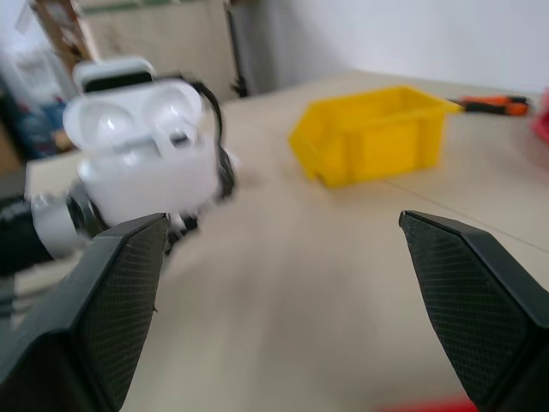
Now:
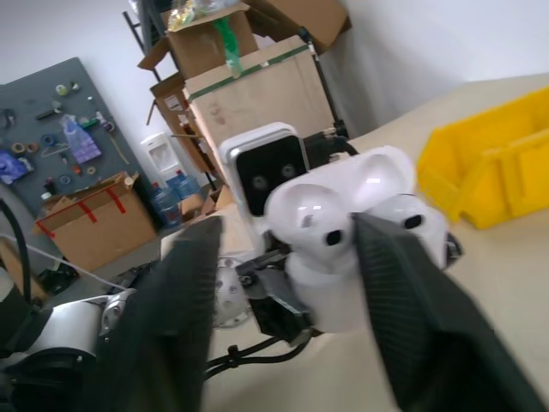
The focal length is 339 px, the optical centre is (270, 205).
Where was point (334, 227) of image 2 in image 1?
moved
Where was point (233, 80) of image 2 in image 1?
[136, 7]
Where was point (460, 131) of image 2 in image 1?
[331, 107]
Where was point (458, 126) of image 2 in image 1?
[330, 102]
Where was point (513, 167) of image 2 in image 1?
[358, 142]
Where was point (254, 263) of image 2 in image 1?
moved
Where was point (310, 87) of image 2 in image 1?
[217, 36]
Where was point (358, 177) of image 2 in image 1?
moved
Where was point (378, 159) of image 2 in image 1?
moved
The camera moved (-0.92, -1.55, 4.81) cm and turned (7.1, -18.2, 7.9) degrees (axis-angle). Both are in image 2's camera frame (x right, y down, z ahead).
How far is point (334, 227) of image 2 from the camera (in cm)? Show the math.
In image 1: it moved, so can't triangulate
Depth by eye: about 10.3 cm
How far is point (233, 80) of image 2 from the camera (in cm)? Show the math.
In image 1: (136, 7)
Lens distortion: small
Corrected for the turn = (136, 7) rotated by (-7.1, 18.2, -7.9) degrees = (234, 83)
Disparity in y = 83 - 80 = 3 px, too small to triangulate
Depth by eye: about 95.2 cm
